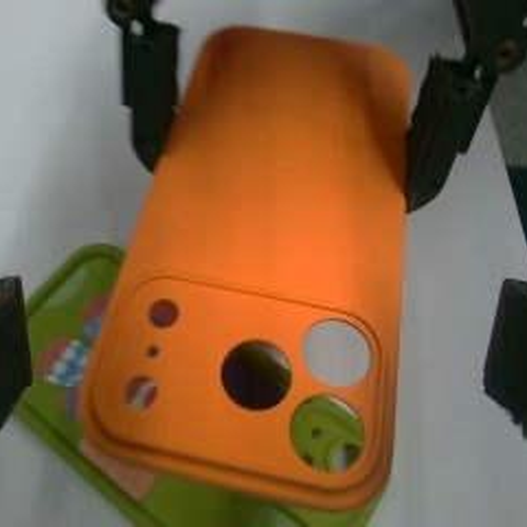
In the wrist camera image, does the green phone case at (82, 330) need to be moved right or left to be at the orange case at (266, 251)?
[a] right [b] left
a

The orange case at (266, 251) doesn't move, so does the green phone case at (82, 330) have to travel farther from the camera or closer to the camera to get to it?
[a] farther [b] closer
b

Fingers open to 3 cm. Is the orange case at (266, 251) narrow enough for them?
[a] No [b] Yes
a

